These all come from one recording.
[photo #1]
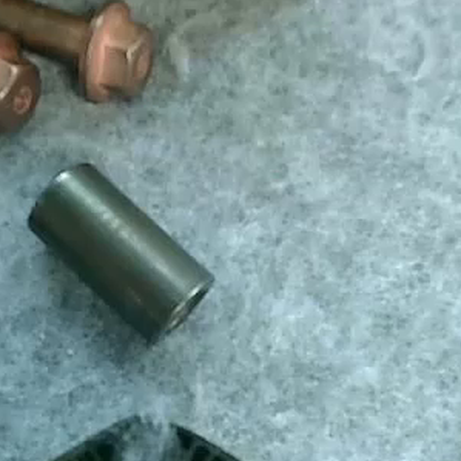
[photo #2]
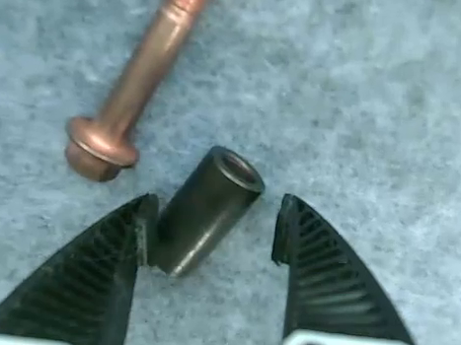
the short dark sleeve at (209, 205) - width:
17 millimetres
